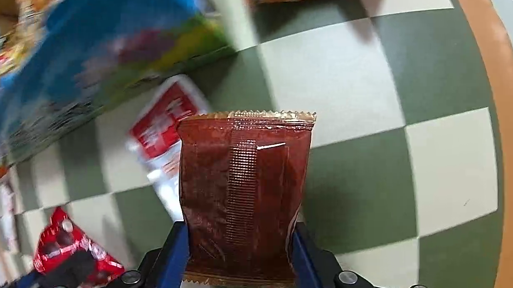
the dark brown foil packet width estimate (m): 0.048
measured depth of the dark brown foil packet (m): 0.093
